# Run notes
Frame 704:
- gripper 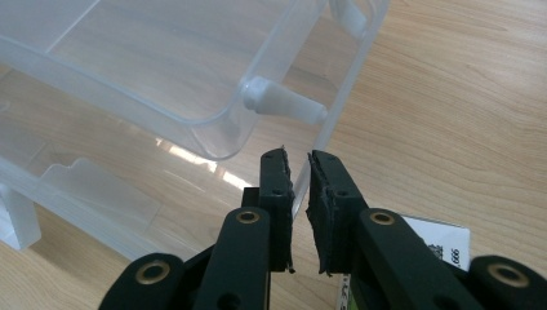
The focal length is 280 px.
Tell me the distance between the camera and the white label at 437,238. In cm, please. 10
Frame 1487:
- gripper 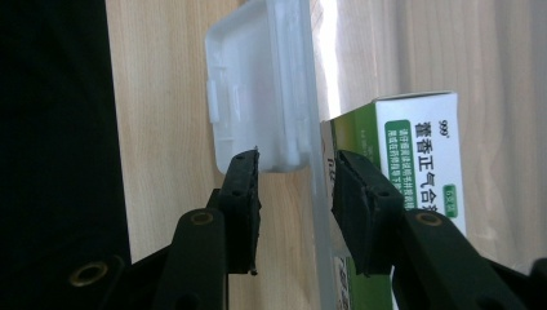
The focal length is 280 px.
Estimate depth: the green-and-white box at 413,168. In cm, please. 10
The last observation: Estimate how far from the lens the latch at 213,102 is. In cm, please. 13
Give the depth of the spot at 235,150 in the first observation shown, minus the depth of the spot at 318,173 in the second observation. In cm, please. 13
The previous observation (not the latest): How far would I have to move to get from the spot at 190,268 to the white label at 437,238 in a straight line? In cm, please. 9
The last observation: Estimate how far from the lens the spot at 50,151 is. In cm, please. 23
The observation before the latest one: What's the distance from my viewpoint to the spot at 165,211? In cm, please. 21
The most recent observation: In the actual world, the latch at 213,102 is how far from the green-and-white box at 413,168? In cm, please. 9
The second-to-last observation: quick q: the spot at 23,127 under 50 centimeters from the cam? yes
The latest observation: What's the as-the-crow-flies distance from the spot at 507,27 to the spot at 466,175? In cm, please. 10
